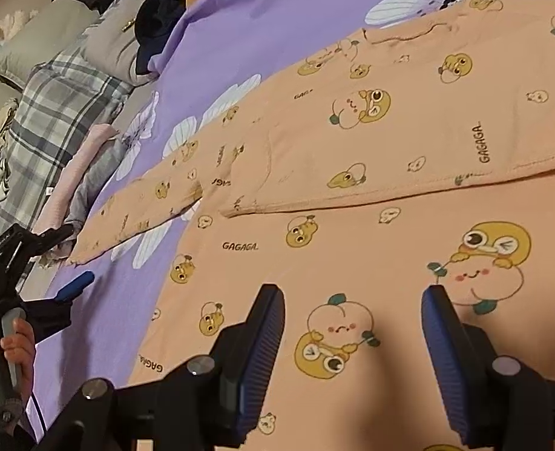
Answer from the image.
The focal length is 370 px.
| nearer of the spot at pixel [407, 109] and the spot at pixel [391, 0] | spot at pixel [407, 109] |
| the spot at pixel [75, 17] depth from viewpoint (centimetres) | 106.7 |
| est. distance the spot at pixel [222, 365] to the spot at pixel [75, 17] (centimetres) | 146.2 |
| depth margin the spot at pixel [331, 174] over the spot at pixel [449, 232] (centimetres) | 7.0 |
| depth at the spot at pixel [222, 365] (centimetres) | 8.3 |
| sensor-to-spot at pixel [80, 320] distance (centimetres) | 41.1 |
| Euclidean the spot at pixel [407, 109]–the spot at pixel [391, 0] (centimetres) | 20.5 |
